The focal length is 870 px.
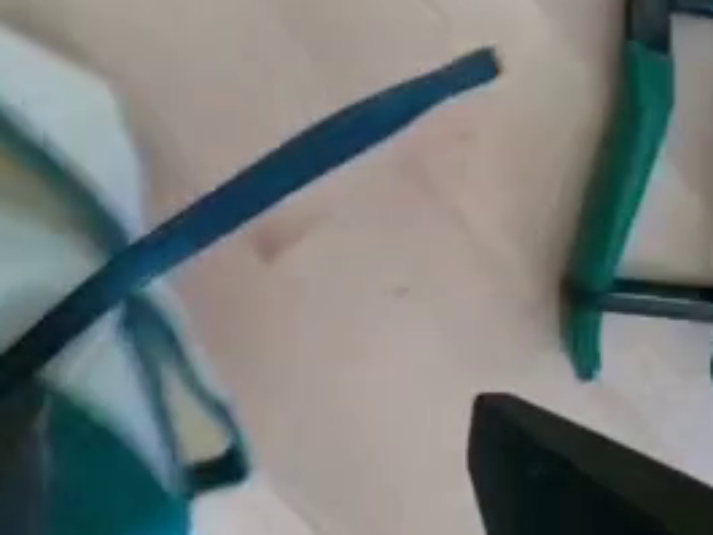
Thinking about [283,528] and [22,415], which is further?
[283,528]

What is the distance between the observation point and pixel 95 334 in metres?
0.13

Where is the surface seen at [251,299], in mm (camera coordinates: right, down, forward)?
(-30, 9, 247)

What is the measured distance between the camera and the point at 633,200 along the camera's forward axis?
0.752 feet

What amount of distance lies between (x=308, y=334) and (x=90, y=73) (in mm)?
94

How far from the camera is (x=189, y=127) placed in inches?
9.11

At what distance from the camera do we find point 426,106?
0.23 meters

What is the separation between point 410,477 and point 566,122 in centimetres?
11.0

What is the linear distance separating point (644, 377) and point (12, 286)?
0.19 metres

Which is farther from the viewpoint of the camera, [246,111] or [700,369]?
[700,369]

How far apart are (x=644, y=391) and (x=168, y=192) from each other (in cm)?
14.3

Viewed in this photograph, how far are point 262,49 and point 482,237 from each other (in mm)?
77

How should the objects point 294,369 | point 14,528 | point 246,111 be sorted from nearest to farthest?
point 14,528 → point 246,111 → point 294,369

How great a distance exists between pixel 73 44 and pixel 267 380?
10.9 cm

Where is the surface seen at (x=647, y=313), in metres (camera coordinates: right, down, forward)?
(0.073, 0.012, 0.243)

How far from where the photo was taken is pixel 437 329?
252mm

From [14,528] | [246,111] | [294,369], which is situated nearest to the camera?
[14,528]

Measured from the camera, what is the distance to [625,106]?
0.748 feet

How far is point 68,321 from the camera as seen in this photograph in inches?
5.13

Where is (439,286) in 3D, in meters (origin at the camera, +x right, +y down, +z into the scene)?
(0.021, 0.005, 0.248)

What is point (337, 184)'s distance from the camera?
239 mm

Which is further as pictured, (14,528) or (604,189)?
(604,189)

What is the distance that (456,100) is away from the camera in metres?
0.23
